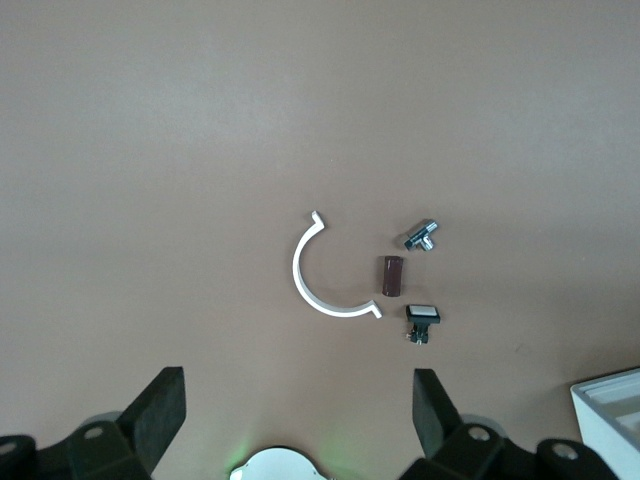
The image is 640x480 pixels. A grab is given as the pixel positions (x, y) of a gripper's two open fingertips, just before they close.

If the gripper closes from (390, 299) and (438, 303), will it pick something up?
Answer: No

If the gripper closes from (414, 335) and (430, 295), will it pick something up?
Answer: No

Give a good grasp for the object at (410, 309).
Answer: [[393, 314], [445, 324]]

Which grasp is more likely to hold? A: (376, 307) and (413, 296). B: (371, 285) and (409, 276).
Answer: B

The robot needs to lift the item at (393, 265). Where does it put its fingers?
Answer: [[377, 273], [405, 275]]

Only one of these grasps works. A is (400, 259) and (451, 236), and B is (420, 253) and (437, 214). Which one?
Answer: B

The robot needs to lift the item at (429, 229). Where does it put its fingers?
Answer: [[412, 223], [432, 252]]

